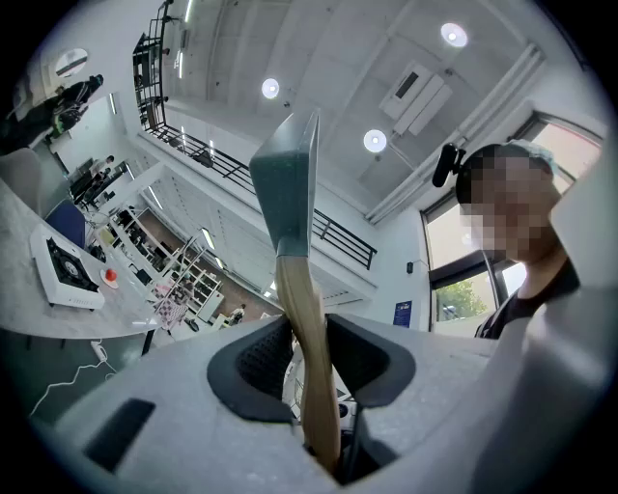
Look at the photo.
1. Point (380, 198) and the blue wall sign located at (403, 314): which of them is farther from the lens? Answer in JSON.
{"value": "point (380, 198)"}
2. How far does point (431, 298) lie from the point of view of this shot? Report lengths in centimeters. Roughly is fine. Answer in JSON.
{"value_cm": 170}
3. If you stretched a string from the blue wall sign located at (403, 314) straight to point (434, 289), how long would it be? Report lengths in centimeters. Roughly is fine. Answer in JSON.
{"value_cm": 65}
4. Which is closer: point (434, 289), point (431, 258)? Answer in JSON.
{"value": "point (434, 289)"}
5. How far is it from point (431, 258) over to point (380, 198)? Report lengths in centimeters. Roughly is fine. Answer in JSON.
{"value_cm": 236}
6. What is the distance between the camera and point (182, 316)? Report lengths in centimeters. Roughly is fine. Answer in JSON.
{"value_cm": 239}
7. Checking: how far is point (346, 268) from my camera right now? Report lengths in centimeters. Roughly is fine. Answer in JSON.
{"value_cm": 261}
